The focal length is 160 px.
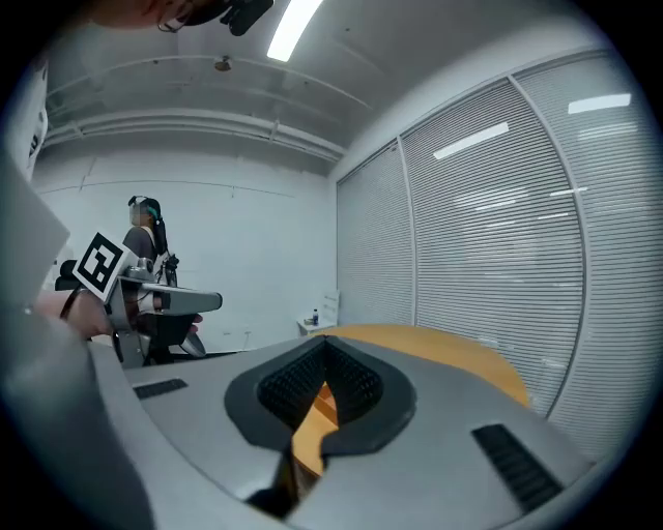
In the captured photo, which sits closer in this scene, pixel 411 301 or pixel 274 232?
pixel 411 301

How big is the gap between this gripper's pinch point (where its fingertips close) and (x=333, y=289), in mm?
2066

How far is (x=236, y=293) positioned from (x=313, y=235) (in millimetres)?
1286

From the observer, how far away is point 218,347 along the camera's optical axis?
1545mm

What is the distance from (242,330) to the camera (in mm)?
1715

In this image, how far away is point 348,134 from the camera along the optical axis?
6.213ft

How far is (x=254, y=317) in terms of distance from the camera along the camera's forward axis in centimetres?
179.5

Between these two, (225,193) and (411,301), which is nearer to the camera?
(411,301)

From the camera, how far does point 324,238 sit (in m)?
2.321

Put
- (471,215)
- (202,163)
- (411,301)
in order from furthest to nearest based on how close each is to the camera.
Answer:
1. (202,163)
2. (411,301)
3. (471,215)

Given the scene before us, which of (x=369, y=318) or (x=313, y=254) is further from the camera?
(x=313, y=254)

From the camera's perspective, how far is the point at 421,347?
651mm

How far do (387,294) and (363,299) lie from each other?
0.350 metres

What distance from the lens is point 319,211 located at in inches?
90.50

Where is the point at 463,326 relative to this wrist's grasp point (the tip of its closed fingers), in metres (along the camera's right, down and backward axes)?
(0.849, 0.364, -0.666)

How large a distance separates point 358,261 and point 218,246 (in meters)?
1.675

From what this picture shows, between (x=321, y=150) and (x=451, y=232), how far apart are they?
6.404 feet

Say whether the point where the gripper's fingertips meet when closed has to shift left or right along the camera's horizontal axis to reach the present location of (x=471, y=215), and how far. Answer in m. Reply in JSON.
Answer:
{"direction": "right", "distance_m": 0.884}

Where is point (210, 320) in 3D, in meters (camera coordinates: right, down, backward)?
(-1.438, 0.714, -1.540)

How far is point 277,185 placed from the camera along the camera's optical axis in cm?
200.6

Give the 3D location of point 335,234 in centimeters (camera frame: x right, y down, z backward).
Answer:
(6.0, -37.0, -215.3)

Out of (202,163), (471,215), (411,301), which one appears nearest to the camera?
(471,215)

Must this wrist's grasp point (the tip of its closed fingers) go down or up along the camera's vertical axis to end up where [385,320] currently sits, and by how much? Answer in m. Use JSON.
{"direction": "down", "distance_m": 0.496}

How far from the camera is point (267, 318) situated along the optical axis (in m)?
1.878

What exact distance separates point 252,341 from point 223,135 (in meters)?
2.901

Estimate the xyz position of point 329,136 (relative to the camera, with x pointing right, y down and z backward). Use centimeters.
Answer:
(-1.4, -209.3, -221.0)

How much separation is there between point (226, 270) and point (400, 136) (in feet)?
7.763
